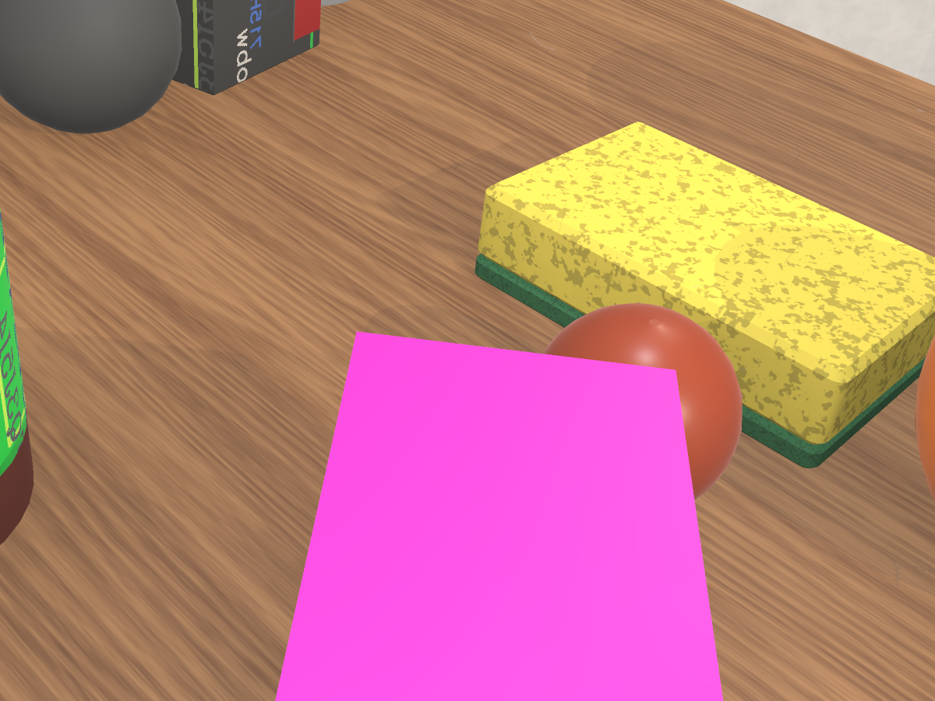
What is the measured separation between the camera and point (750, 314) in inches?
10.61

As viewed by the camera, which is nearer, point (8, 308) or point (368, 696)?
point (368, 696)

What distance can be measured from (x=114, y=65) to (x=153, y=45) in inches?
0.51

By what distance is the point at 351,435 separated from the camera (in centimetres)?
16.2

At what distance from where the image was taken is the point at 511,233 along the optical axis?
0.30 metres

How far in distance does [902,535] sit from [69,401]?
178 millimetres

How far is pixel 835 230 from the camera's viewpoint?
1.001 feet

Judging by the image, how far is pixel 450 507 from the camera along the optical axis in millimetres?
153

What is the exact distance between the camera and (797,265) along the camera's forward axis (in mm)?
289

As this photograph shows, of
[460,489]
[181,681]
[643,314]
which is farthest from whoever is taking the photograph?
[643,314]

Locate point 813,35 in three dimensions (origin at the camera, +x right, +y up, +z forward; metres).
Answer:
(0.787, 0.717, 2.791)

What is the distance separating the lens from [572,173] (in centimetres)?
31.4

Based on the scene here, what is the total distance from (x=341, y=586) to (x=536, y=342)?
16.4 centimetres

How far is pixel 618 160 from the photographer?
323 millimetres

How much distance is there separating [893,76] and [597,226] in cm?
22.9

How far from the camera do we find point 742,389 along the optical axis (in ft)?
0.90

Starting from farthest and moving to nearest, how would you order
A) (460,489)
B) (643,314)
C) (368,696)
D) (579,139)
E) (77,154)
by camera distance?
(579,139) > (77,154) > (643,314) > (460,489) > (368,696)

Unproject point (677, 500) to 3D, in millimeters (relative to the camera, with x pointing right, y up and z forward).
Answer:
(27, -19, 159)

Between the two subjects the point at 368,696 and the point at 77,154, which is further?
the point at 77,154

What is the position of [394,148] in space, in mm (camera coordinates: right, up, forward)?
(-22, 61, 373)

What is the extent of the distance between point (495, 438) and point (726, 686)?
0.08 metres

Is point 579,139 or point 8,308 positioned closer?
point 8,308

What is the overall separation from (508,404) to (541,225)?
0.13 meters
